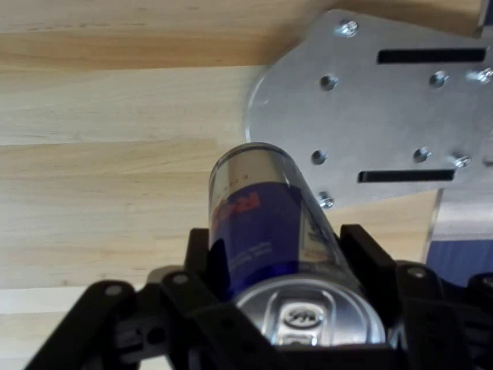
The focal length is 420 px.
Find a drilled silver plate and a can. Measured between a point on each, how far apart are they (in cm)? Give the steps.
Drilled silver plate: pixel (385, 115), depth ≈ 39.6 cm
Can: pixel (295, 289), depth ≈ 12.1 cm
Offset across the image ≈ 18.3 cm
Depth offset = 39.6 - 12.1 = 27.5 cm
Straight-line distance = √(offset across the image² + depth offset²) = √(18.3² + 27.5²) = 33.0 cm
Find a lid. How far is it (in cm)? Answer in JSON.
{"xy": [305, 311], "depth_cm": 12.4}
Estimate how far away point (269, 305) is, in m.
0.123
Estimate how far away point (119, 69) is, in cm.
39.1
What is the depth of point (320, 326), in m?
0.125
